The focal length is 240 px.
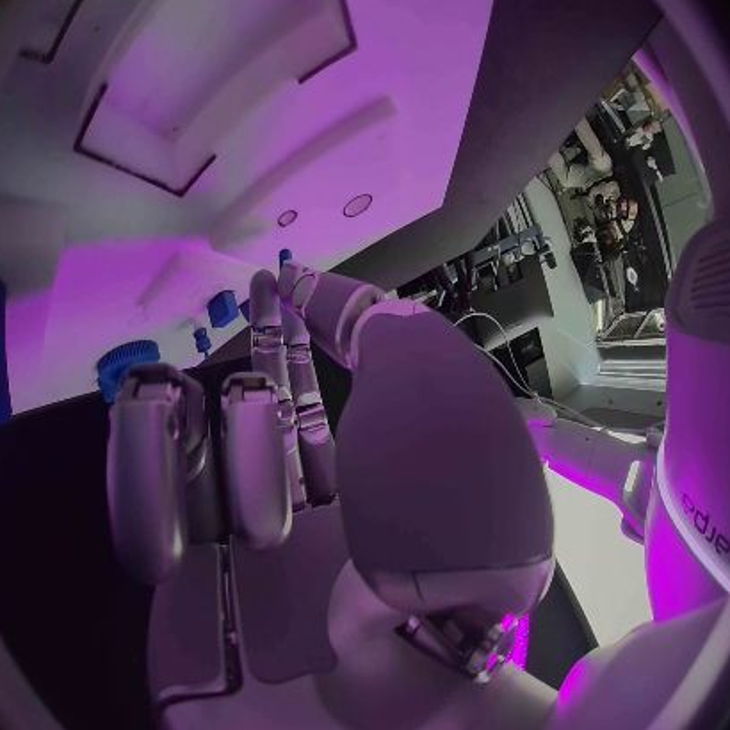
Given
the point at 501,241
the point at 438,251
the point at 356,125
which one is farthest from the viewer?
the point at 501,241

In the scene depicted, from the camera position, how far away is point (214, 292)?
0.16 m

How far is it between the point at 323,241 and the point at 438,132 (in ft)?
0.35

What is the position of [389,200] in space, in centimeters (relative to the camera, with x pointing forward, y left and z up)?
(17.2, -2.0, 10.4)

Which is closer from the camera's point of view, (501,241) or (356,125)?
(356,125)

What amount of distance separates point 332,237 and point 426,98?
11.3 cm

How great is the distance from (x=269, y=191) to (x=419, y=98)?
8.4cm

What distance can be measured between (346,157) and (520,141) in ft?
0.63

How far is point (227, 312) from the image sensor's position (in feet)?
0.53

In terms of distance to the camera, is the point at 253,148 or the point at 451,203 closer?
the point at 253,148

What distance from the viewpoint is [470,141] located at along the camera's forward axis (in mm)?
149

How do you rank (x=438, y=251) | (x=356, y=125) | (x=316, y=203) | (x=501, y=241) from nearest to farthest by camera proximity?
(x=356, y=125) < (x=316, y=203) < (x=438, y=251) < (x=501, y=241)

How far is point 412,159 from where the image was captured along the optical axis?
5.37 inches

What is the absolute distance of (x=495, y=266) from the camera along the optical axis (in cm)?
126.2

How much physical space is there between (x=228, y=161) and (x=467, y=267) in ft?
2.45

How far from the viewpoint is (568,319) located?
2.20 metres

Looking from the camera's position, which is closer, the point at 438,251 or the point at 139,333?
the point at 139,333

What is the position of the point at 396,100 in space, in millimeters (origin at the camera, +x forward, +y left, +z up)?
(86, -16, 99)

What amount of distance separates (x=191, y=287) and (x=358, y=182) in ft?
0.40

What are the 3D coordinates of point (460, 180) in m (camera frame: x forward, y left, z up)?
(0.206, -0.098, 0.149)

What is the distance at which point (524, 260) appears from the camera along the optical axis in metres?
1.23

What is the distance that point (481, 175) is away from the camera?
211mm

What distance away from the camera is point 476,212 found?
325mm
